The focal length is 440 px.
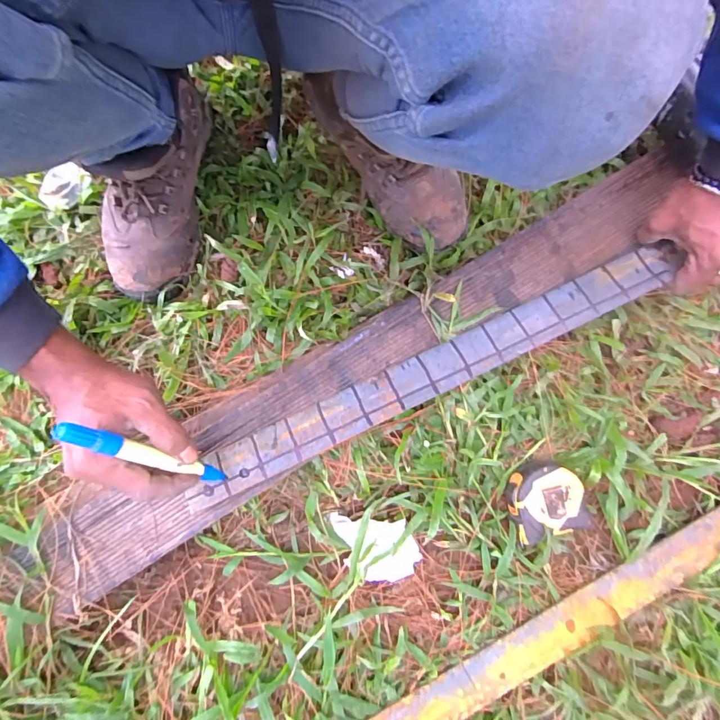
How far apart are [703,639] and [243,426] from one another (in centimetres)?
51.8

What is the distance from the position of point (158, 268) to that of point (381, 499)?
362 millimetres

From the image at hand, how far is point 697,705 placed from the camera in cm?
43.8

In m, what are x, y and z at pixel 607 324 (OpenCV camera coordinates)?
(0.302, -0.044, 0.540)

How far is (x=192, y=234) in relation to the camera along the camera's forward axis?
1.759 feet

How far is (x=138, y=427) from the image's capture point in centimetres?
35.3

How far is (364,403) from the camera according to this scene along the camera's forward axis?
471 mm

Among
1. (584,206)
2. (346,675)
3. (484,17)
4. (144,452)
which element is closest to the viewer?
(484,17)

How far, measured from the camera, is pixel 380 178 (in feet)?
1.68

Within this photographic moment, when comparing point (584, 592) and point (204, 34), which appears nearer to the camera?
point (204, 34)

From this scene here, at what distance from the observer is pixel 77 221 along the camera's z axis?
1.813 feet

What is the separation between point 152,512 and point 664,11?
533 millimetres

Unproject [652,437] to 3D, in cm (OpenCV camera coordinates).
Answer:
(33.6, 9.0, 51.0)

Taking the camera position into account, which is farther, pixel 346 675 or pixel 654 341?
pixel 654 341

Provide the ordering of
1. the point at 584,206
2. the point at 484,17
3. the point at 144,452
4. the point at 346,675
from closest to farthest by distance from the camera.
the point at 484,17, the point at 144,452, the point at 346,675, the point at 584,206

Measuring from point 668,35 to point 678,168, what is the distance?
446mm

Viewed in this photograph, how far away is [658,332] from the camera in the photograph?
54.1 cm

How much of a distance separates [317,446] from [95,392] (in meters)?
0.21

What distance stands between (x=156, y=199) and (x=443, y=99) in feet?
1.22

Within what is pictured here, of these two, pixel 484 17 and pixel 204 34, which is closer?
pixel 484 17

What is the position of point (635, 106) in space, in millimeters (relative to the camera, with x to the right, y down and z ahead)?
(122, -112, 196)

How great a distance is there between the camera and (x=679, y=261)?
496mm

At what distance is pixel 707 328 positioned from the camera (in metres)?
0.54
